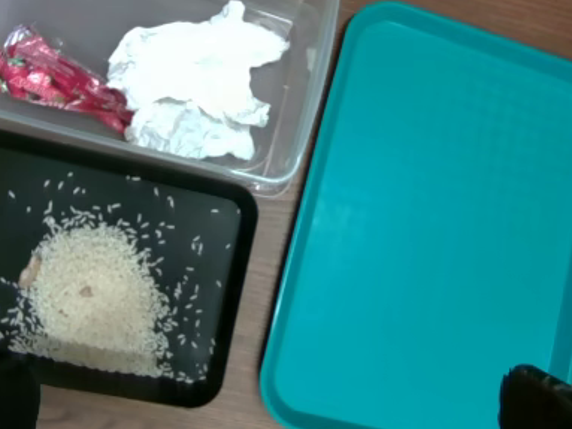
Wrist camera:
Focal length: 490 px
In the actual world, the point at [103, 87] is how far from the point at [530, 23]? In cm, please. 43.9 cm
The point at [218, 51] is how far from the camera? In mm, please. 426 mm
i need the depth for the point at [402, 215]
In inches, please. 18.7 in
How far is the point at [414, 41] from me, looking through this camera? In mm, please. 487 mm
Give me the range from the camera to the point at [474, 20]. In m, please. 0.503 m
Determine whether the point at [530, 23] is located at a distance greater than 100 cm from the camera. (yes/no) No
